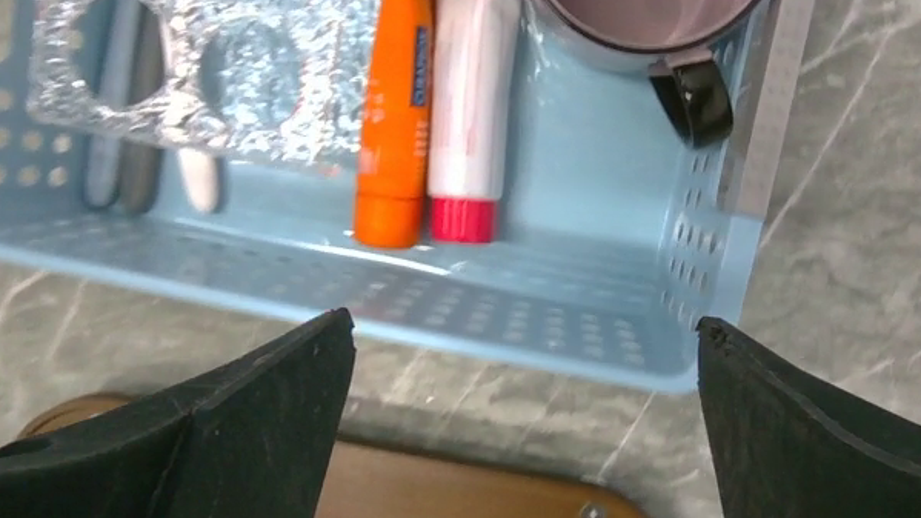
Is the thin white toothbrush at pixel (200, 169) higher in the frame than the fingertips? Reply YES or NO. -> YES
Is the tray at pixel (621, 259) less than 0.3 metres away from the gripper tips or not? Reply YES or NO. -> YES
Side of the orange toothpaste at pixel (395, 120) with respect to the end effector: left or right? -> Left
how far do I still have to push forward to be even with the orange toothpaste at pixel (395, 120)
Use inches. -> 5.2 inches
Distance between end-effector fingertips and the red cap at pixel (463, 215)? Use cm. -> 13.6 centimetres
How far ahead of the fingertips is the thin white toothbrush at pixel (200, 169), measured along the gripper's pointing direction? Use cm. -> 13.5 centimetres
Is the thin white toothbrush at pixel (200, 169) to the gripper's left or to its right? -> Left
